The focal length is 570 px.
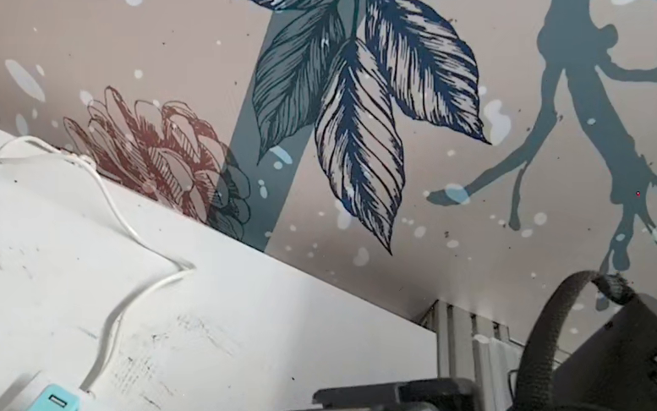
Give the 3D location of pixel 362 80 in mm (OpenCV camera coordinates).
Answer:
(27, -117, 623)

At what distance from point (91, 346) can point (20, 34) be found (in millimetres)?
404

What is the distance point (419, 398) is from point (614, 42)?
475 millimetres

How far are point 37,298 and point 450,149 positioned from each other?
441 millimetres

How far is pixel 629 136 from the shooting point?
24.67 inches

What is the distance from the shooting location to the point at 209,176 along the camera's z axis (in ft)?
2.320

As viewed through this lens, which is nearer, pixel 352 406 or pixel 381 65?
pixel 352 406

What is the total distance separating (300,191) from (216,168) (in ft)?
0.350

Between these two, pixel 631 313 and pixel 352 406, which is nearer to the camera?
pixel 352 406

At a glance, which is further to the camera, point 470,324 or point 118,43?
point 470,324

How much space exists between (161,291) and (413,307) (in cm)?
34.2

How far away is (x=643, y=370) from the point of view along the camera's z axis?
0.773ft

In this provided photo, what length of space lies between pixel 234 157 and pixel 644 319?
0.511 metres

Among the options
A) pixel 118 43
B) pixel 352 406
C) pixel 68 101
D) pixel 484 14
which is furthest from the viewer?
pixel 68 101

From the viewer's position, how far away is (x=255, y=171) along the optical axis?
0.694m

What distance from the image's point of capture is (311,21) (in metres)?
0.601

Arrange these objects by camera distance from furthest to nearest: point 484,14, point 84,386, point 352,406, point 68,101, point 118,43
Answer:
1. point 68,101
2. point 118,43
3. point 484,14
4. point 84,386
5. point 352,406

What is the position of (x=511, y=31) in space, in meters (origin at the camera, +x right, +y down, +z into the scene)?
(0.155, -0.144, 0.589)

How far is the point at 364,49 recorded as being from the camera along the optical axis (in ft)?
1.993

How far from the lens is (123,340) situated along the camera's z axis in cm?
48.6

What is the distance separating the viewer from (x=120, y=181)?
731 mm

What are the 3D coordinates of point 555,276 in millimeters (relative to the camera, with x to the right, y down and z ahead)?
(241, 79, 714)

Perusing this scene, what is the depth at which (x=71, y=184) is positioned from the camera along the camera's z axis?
0.624 m
